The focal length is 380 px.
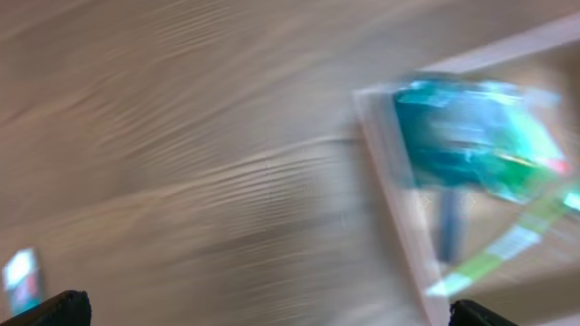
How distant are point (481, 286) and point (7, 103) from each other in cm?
51.0

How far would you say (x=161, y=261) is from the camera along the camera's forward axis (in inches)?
14.29

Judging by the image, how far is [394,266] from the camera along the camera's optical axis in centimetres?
35.0

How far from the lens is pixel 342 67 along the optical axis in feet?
1.210

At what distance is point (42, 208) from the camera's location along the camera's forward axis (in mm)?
375

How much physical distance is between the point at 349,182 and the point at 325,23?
0.510ft

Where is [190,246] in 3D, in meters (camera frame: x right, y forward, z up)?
(-0.099, 0.363, -0.083)

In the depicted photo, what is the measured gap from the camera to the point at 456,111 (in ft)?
1.153

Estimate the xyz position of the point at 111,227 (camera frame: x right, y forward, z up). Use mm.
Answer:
(-182, 369, -65)

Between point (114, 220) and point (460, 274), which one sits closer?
point (460, 274)

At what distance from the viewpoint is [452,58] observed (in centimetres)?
36.3

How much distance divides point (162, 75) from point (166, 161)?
0.088 m

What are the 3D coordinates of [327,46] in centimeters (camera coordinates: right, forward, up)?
(3.6, 37.1, 11.2)

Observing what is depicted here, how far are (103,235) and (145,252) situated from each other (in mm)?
48

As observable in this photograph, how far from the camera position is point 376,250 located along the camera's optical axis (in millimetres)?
353

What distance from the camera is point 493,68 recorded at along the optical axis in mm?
360

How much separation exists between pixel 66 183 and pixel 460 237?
39.2 centimetres

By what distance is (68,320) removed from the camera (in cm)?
8.2

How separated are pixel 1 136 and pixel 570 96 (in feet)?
1.849

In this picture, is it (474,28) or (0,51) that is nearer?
(474,28)
